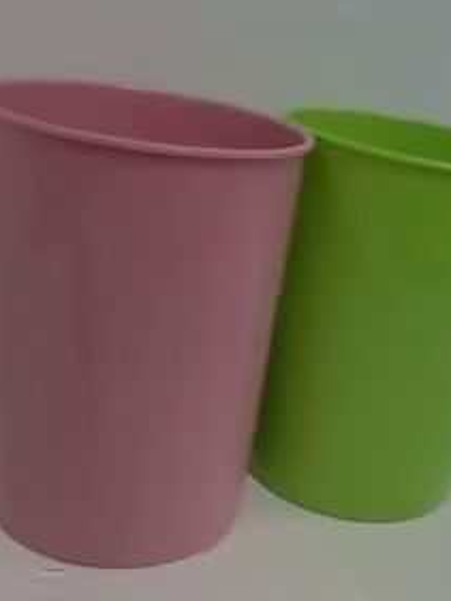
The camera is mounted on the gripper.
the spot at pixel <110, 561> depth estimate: 43.6 cm
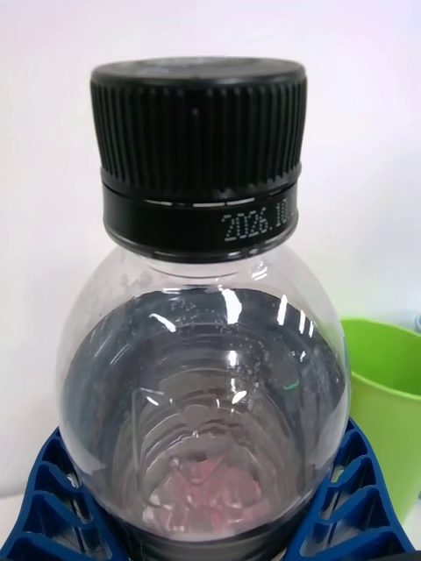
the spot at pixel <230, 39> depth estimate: 31.2 cm
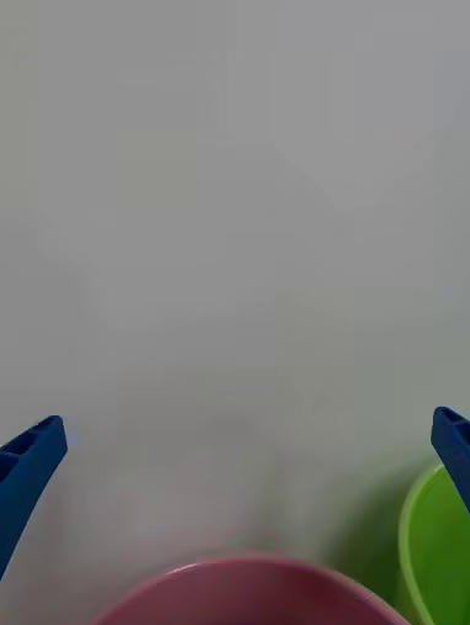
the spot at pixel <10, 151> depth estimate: 14.9 cm
